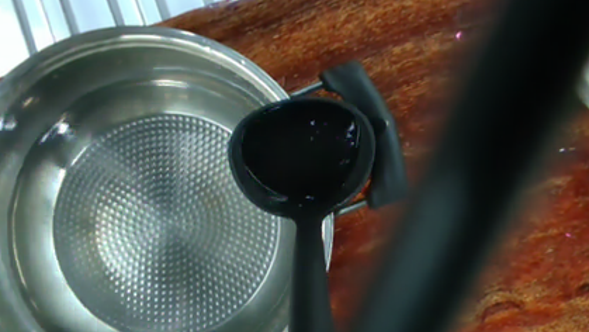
* **sensor-to-pixel (404, 66) distance:** 55.4 cm
* **pixel (179, 286) distance from viewpoint:** 52.9 cm
* **range to pixel (581, 267):** 52.6 cm
* **depth at pixel (575, 329):** 52.1 cm
* **pixel (318, 44) distance to camera:** 56.1 cm
